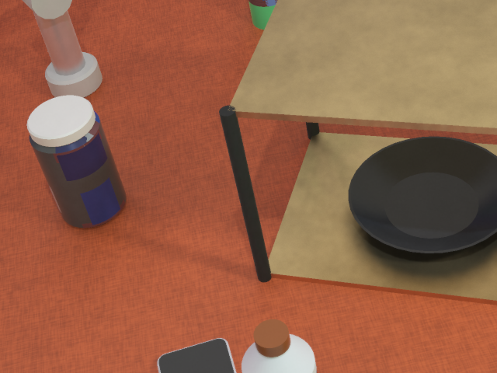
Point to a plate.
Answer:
(427, 194)

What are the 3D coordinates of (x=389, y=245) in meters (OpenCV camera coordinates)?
(0.153, 0.064, 1.001)

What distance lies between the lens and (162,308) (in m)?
0.998

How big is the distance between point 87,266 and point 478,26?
1.661 feet

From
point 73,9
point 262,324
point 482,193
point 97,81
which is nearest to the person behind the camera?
point 262,324

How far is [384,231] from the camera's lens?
99.9 centimetres

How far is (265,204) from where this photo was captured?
108.7 cm

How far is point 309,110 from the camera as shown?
0.828m

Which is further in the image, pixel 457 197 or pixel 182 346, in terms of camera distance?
pixel 457 197

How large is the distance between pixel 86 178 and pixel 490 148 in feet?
1.544

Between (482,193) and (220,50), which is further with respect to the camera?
(220,50)

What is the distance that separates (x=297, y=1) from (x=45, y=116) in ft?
1.019

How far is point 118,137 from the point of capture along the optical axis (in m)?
1.222

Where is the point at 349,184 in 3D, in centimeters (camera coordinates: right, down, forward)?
(11.8, -0.2, 107.8)

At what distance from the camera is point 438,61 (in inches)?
33.40

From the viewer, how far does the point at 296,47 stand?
2.954ft

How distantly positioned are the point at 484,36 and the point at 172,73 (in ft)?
1.803

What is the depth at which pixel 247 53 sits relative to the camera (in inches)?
51.64
